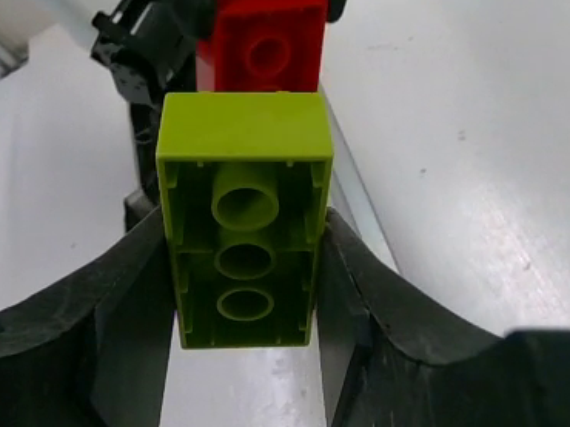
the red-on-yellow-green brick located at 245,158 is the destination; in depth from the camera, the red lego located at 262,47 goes closer
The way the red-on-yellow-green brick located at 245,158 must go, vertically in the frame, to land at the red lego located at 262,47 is up.
